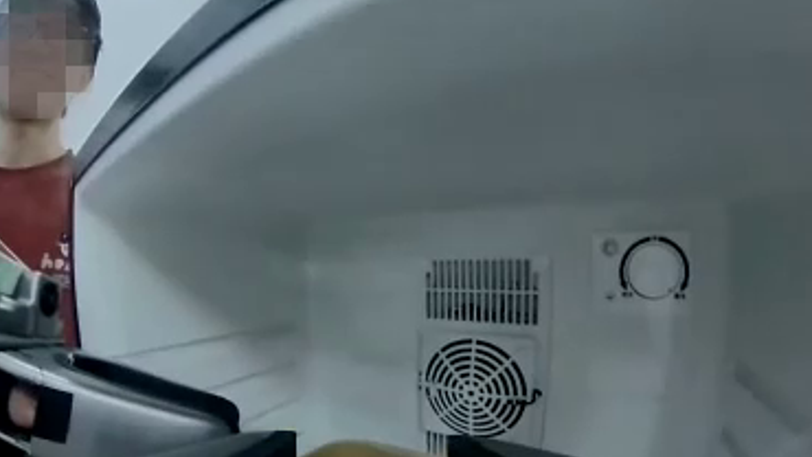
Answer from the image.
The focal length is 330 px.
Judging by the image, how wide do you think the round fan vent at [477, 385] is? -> 8.2 cm
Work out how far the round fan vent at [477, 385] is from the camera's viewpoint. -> 23.5 cm
